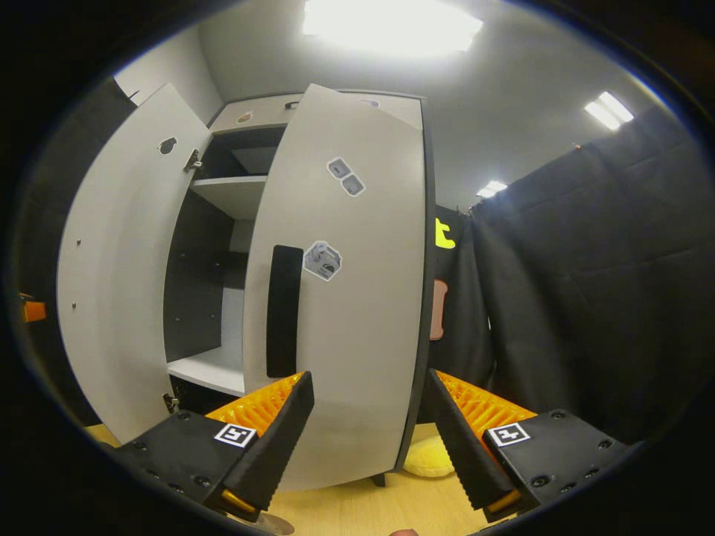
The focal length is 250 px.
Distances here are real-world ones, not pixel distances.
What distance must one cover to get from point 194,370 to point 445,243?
112.4cm

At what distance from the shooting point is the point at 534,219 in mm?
881

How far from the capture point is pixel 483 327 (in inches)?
38.14

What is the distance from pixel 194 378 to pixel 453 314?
3.216 ft

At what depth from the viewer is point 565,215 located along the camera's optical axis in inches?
27.45

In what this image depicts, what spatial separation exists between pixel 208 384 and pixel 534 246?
4.226 feet

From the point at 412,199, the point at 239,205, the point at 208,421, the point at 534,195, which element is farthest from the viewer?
the point at 534,195

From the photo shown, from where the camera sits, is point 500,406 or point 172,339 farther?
point 172,339

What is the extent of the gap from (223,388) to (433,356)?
0.824 meters

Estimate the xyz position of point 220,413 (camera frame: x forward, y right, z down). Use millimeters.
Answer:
(79, -68, 78)

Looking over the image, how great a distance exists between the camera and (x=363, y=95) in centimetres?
38.9

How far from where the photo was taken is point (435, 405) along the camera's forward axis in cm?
11.7

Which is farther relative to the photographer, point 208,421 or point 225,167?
point 225,167

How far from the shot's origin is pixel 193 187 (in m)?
0.404

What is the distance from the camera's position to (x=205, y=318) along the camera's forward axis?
0.501 m

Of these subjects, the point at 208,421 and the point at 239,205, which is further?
the point at 239,205

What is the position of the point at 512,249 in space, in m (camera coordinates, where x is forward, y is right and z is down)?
(1.008, 0.781, -0.110)

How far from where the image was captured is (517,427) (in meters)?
0.057

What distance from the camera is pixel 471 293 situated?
1027 mm

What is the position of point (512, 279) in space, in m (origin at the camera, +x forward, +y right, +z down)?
(0.963, 0.745, 0.059)

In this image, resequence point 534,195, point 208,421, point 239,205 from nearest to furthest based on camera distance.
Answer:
point 208,421
point 239,205
point 534,195

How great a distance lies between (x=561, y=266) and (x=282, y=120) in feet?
3.693

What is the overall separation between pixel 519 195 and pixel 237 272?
1325 mm
